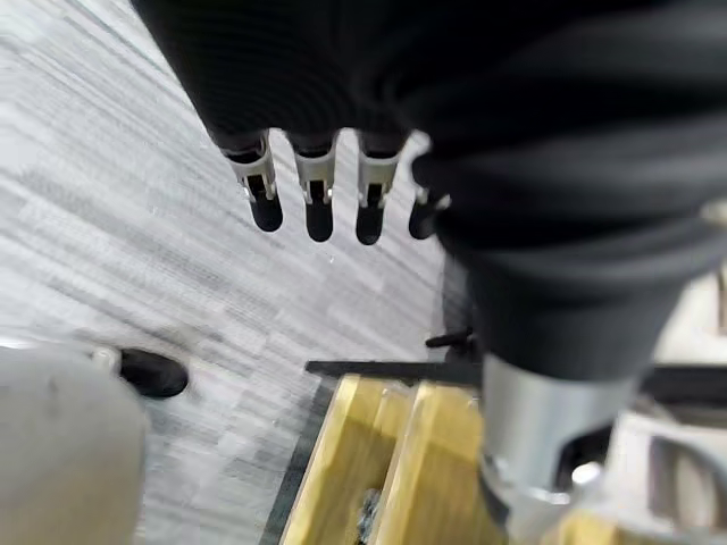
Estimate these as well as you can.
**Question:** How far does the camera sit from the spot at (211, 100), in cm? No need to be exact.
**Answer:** About 8 cm

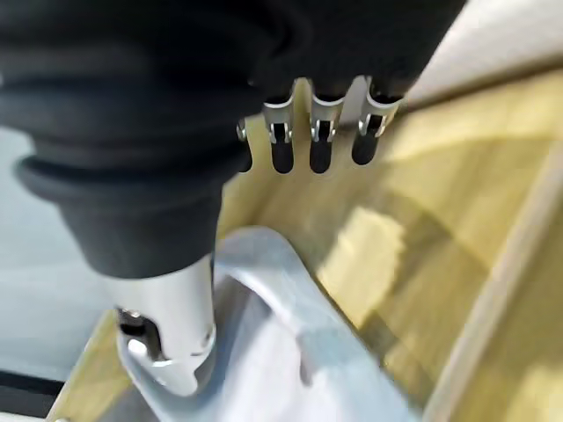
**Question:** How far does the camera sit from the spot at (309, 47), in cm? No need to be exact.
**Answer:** About 6 cm

